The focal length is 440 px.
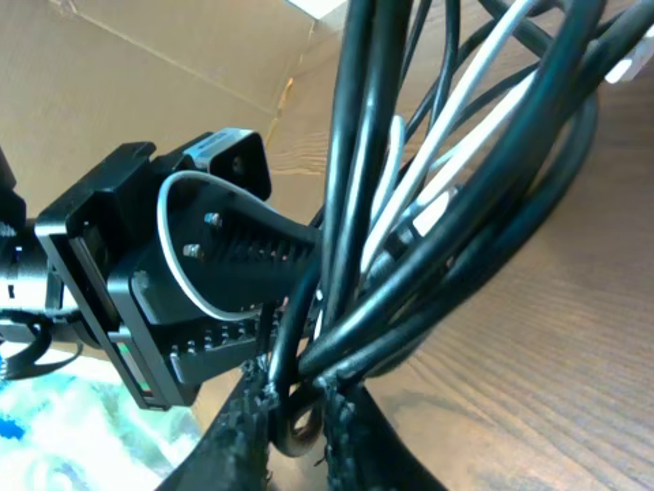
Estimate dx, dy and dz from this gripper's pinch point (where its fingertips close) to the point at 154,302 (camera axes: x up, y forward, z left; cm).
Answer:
(1.6, 4.7, 4.8)

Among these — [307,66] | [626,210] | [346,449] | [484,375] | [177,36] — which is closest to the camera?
[346,449]

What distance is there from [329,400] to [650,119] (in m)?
0.307

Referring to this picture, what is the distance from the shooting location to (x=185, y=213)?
0.166 meters

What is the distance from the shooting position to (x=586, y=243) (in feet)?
0.970

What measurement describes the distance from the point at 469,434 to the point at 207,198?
254mm

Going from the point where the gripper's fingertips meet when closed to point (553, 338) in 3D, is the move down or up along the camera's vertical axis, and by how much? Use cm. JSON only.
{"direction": "down", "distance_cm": 2.5}

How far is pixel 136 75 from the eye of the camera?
780 millimetres

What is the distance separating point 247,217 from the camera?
17.3 centimetres

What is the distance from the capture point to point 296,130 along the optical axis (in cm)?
80.1

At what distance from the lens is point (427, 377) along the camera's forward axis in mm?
365

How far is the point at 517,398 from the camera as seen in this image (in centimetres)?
29.7

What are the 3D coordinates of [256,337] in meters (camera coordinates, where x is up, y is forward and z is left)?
(-0.033, 0.159, 0.026)

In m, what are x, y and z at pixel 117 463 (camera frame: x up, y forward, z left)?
(-0.447, 0.870, 0.430)

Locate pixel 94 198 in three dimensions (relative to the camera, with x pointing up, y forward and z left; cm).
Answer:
(1.6, 14.2, 7.8)

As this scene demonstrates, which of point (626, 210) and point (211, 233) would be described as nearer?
point (211, 233)

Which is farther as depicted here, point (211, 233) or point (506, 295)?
point (506, 295)

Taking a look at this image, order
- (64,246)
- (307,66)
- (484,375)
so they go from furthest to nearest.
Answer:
(307,66)
(484,375)
(64,246)

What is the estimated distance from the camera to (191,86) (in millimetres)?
829

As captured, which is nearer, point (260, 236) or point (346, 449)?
point (346, 449)

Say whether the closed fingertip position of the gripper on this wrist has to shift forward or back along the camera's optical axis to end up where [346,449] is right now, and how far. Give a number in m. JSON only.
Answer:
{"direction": "back", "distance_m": 0.032}

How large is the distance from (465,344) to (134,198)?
0.275 m

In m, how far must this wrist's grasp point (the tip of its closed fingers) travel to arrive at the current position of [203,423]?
0.689

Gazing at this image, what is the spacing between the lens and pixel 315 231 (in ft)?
0.567

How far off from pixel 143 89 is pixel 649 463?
2.779 feet

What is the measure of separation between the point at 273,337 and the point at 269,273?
2.4 cm

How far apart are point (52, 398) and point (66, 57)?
0.629 m
